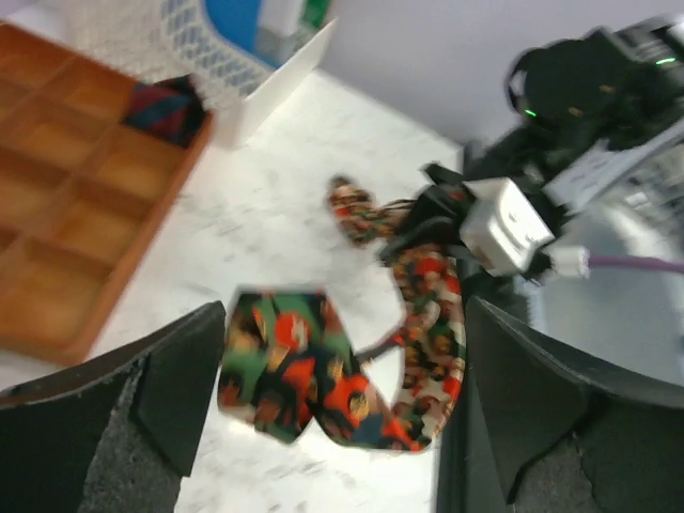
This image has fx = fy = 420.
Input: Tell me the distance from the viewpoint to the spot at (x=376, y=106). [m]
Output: 0.769
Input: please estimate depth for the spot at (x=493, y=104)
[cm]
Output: 84.6
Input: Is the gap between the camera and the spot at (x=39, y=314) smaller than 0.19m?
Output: No
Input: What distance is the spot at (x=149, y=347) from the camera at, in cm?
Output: 10.0
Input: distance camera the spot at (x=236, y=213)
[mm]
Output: 526
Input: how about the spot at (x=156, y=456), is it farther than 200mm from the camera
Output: No
